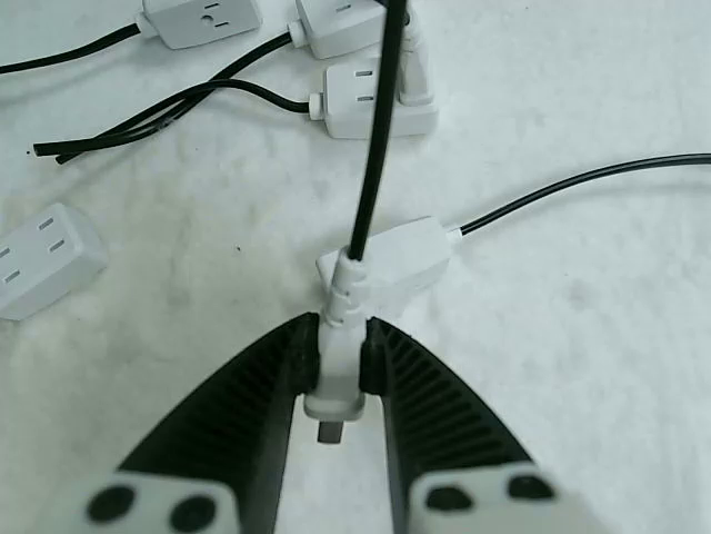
- point 521,260 observed depth: 20 centimeters
- shallower of point 428,109 and point 230,373: Point 230,373
- range to point 51,89: 27 centimeters
- measured distance point 307,451 to point 428,109: 14 centimeters
